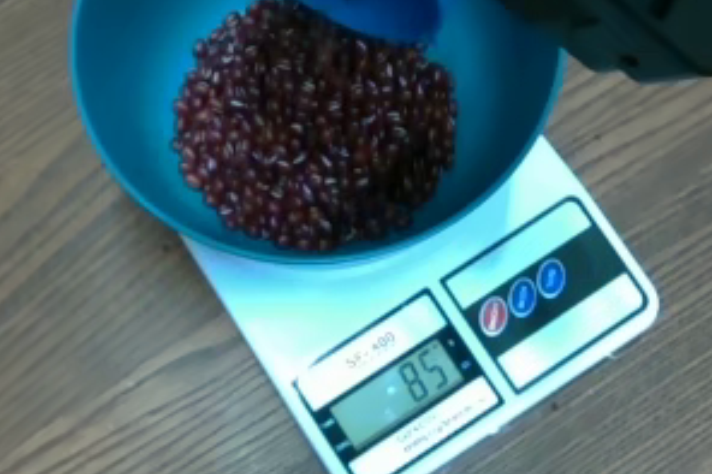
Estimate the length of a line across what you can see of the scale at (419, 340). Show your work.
Actual size: about 15.1 cm
Edges: (273, 380), (581, 187)
Size in the image = sqrt((581 - 273)^2 + (380 - 187)^2) = 363 px
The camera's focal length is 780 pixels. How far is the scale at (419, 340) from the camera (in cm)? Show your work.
Depth = focal length * actual size / size in the image = 780 * 15.1 / 363 = 32.4 cm
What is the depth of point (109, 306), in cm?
35.1
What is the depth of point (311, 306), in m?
0.322
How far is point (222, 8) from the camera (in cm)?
32.9
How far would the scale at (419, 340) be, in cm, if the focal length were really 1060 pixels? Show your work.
Depth = focal length * actual size / size in the image = 1060 * 15.1 / 363 = 44.1 cm
